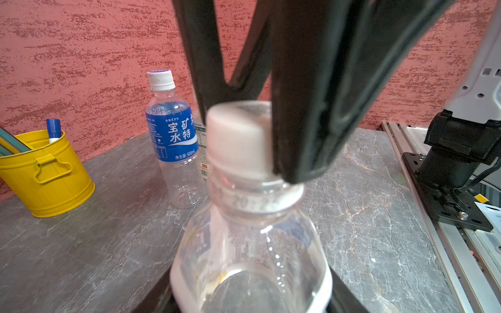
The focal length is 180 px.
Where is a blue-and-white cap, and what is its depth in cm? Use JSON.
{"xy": [160, 79], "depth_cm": 22.6}
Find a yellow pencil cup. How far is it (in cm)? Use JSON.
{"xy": [46, 173], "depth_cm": 27.7}
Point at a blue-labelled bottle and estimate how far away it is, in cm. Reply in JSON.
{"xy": [173, 135], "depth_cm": 24.5}
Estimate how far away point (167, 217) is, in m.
0.300
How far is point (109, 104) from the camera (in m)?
0.505
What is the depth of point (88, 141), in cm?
47.5
